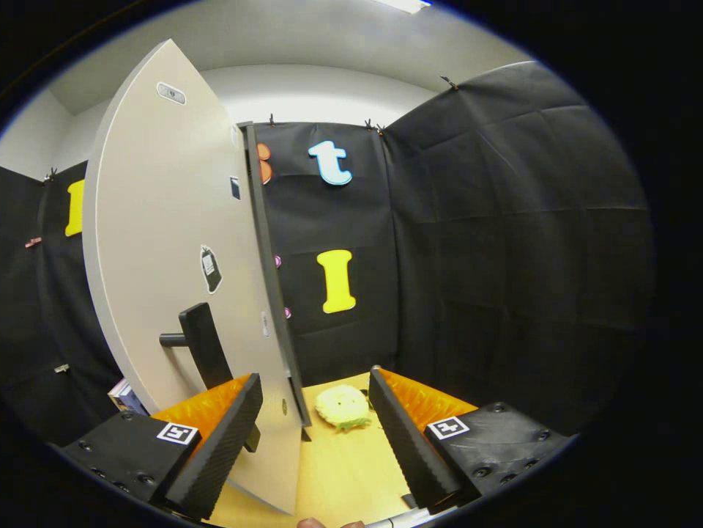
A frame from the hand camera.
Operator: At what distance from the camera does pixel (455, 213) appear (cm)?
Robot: Roughly 83.9 cm
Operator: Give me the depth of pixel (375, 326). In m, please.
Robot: Roughly 1.125 m
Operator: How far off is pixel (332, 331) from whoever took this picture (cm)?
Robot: Roughly 103.5 cm
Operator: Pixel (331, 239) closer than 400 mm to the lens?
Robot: No
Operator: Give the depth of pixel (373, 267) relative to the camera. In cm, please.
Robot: Roughly 109.8 cm
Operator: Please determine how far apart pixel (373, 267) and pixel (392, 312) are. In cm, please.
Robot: Roughly 28.6 cm
